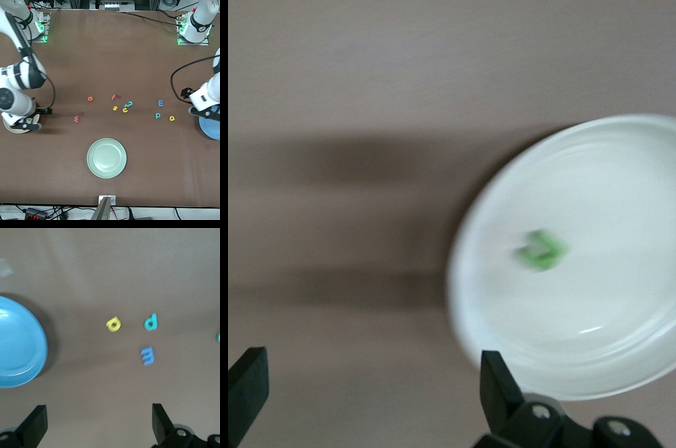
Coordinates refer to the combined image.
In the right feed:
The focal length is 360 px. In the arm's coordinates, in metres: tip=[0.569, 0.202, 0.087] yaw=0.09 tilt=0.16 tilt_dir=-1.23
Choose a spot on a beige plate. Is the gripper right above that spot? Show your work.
Beige plate: pixel (622, 359)
Going straight down, the gripper lands at: (379, 275)
Error right in the picture: about 0.179 m
Error up in the picture: about -0.069 m
Picture right, in the arm's axes = (cos(yaw), sin(yaw)) = (cos(0.09), sin(0.09)) = (0.996, 0.090)
Picture up, in the arm's axes = (-sin(yaw), cos(yaw)) = (-0.090, 0.996)
Move = error right * picture right + error up * picture up = 0.179 * (0.996, 0.090) + (-0.069) * (-0.090, 0.996) = (0.184, -0.053) m
New position = tip + move = (0.569, 0.202) + (0.184, -0.053) = (0.753, 0.149) m
Distance to move = sqrt(0.184^2 + (-0.053)^2) = 0.191 m
Lined up (within 0.02 m)? 0.191 >= 0.02, so no
